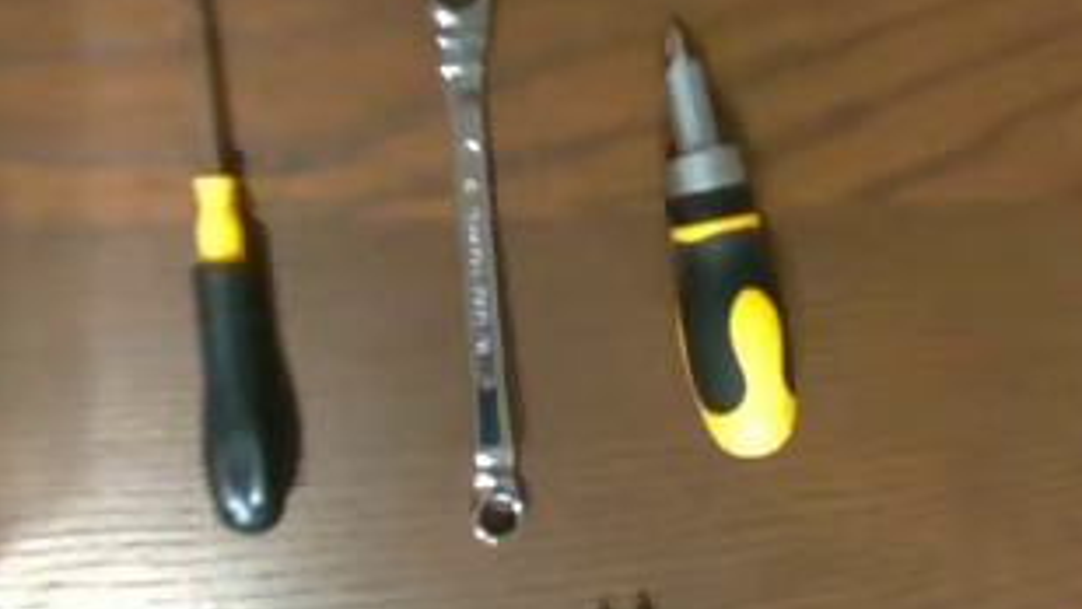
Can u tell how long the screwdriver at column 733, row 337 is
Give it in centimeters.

11.4 centimeters

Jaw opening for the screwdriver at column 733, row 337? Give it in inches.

0.9 inches

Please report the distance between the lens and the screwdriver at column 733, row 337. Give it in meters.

0.306 meters

